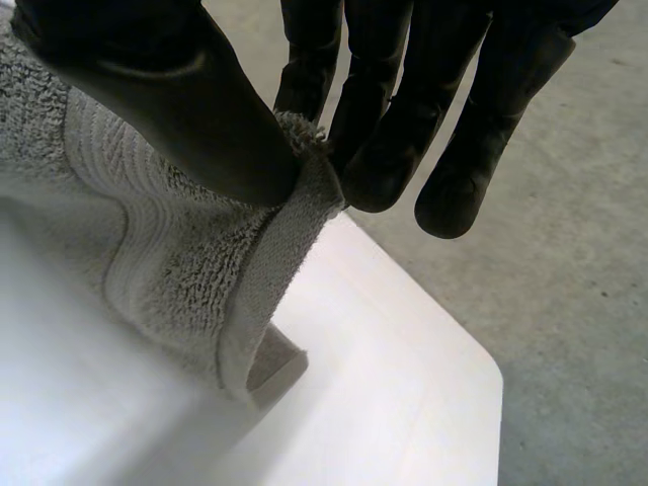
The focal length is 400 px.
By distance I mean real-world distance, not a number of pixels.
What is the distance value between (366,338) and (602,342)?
0.417 m

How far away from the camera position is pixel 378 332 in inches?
21.65

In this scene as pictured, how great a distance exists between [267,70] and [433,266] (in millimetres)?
487

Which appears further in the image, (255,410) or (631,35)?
(631,35)

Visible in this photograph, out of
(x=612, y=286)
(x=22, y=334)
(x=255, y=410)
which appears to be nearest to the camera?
(x=22, y=334)

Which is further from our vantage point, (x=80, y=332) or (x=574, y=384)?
(x=574, y=384)

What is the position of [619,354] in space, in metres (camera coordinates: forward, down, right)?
(0.635, 0.185, 0.480)

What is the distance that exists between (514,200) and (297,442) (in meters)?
0.506

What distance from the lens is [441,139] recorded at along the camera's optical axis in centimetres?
66.5

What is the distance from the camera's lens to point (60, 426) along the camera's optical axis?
262 mm

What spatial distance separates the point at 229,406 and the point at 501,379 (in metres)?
0.531

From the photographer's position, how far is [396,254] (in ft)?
2.475

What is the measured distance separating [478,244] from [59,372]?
617 mm

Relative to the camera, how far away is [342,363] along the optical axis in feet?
1.511

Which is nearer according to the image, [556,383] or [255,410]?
[255,410]

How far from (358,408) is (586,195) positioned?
47.1 cm

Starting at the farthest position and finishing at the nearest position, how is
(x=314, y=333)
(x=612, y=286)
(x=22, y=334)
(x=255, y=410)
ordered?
(x=612, y=286) → (x=314, y=333) → (x=255, y=410) → (x=22, y=334)

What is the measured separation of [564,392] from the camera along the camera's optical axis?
68.7 cm

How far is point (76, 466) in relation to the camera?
25.2 cm

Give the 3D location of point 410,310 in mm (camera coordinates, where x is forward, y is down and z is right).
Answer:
(656, 116, 148)

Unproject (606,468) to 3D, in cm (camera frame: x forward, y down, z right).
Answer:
(68.8, 39.8, 49.8)

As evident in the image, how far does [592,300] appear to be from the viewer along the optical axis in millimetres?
631

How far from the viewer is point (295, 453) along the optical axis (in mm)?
347
